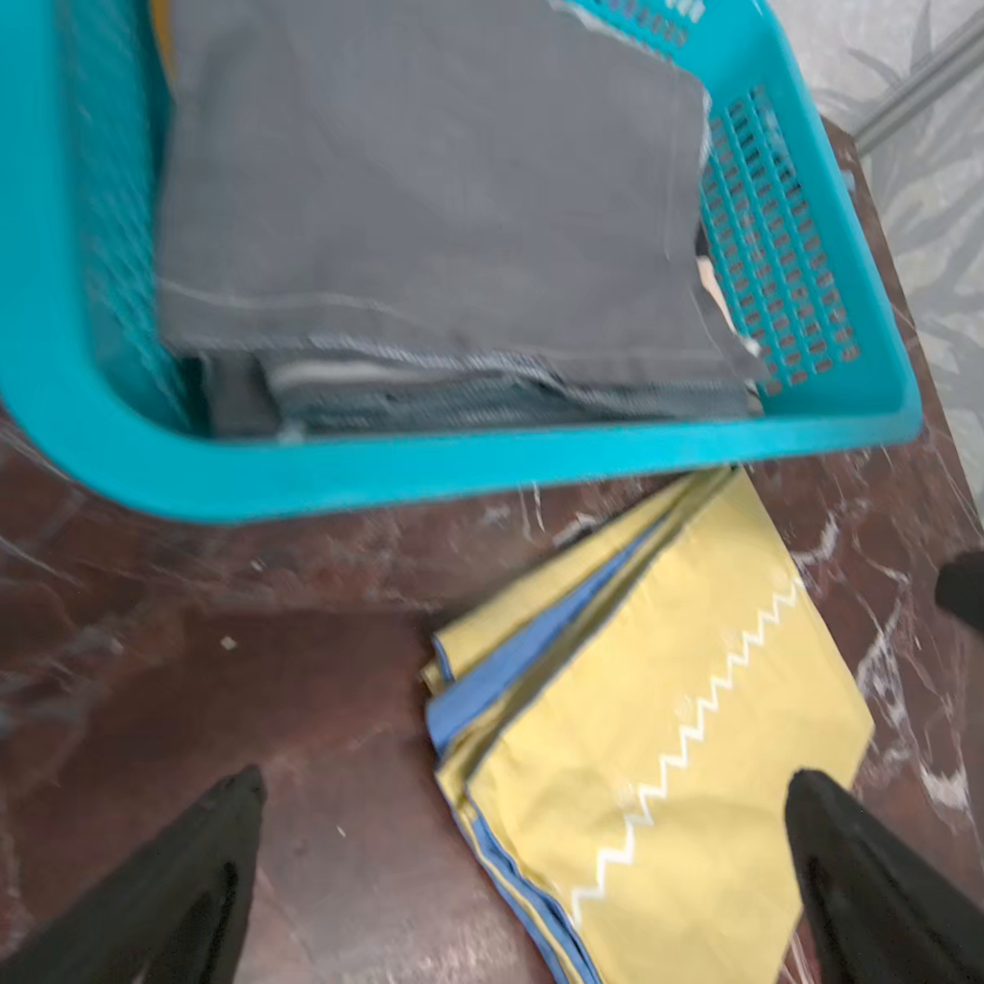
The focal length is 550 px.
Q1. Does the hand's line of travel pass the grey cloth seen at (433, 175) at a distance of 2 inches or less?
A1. No.

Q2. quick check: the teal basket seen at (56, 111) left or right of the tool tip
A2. Left, judging by the image.

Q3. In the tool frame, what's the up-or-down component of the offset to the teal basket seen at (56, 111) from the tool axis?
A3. Offset is 4.0 inches up.

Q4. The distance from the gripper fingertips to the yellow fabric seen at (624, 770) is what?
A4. approx 6.4 inches

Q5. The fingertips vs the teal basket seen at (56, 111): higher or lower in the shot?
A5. The fingertips are lower in the shot.

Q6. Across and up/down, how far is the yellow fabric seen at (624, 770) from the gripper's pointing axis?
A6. Shift 1.8 inches right and 4.8 inches down.

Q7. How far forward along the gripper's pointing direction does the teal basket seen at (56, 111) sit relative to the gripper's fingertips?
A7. That'd be 2.3 inches.

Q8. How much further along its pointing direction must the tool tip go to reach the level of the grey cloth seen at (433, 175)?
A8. I'd say 8.1 inches.

